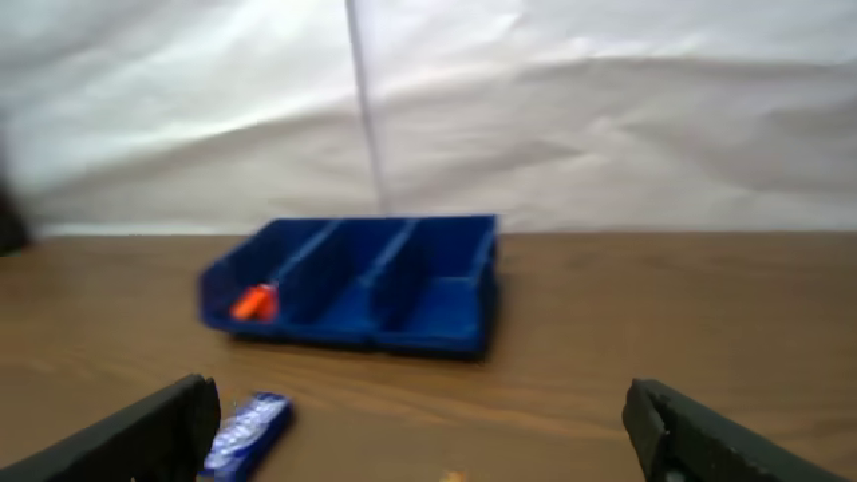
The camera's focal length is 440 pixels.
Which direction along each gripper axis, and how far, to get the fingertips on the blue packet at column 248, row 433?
left: 13.4 centimetres, down: 20.0 centimetres, forward: 14.2 centimetres
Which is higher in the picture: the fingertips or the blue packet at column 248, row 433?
the fingertips
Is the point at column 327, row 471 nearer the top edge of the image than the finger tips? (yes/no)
no
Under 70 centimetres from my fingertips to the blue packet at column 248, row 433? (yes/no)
yes
